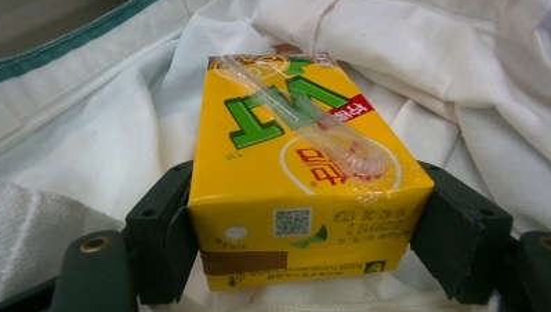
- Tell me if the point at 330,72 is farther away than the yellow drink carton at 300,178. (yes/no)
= Yes.
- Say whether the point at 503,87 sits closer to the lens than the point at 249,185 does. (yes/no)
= No.
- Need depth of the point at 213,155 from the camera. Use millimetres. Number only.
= 81
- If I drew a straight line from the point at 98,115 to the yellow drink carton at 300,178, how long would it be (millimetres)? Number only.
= 133
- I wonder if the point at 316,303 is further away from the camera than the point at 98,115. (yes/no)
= No.
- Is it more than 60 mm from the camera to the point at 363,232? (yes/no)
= Yes.
